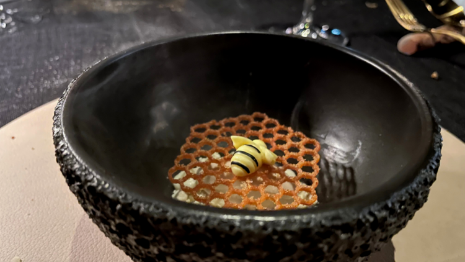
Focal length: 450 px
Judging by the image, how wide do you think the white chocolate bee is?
Something like 0.7 inches.
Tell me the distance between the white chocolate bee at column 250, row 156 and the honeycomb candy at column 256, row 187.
I get 0.5 inches.
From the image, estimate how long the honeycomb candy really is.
It's 2.3 inches long.
